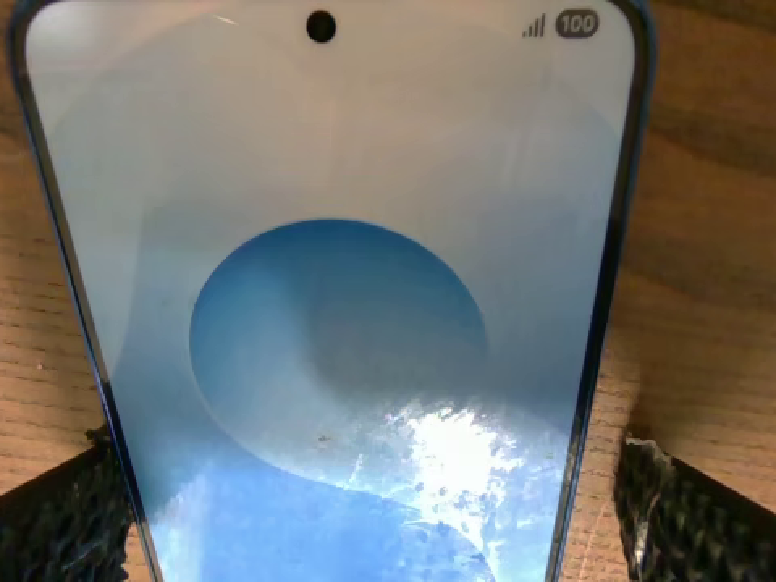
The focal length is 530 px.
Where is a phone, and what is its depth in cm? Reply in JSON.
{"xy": [337, 167], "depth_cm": 6.7}
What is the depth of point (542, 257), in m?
0.072
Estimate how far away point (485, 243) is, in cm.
7.1
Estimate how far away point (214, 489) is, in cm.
8.8
